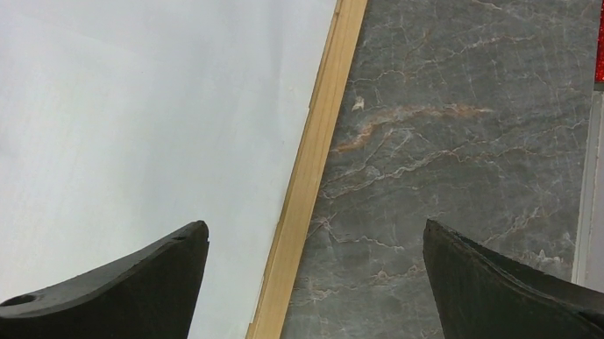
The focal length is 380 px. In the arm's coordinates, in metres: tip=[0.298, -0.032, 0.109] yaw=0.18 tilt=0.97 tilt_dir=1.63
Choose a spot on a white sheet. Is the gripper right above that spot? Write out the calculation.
White sheet: pixel (131, 78)
Where the gripper would land: (290, 223)
Offset right in the image ≈ -0.099 m
Offset up in the image ≈ 0.090 m
Image right, in the arm's axes = (cos(yaw), sin(yaw)) = (cos(0.18), sin(0.18)) = (0.984, 0.179)
Image up, in the arm's axes = (-sin(yaw), cos(yaw)) = (-0.179, 0.984)
Move = offset right × image right + offset up × image up = -0.099 × (0.984, 0.179) + 0.090 × (-0.179, 0.984) = (-0.114, 0.071) m
Target = tip + move = (0.298, -0.032) + (-0.114, 0.071) = (0.184, 0.039) m
Length of the move = √((-0.114)² + 0.071²) = 0.134 m
Lined up (within 0.02 m)? 0.134 ≥ 0.02, so no
